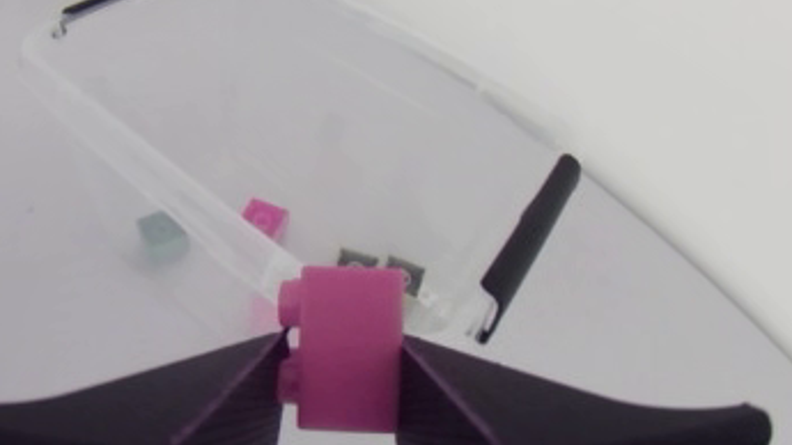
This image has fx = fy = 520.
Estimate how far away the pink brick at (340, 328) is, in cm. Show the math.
Real size ≈ 3.2 cm
Endpoints: (340, 267), (340, 430)
Apparent size = 430 - 267 = 163 px
Depth = focal length · real size / apparent size = 520 · 3.2 / 163 = 10.2 cm
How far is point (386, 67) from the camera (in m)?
0.322
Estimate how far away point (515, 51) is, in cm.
54.2
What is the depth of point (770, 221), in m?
0.395
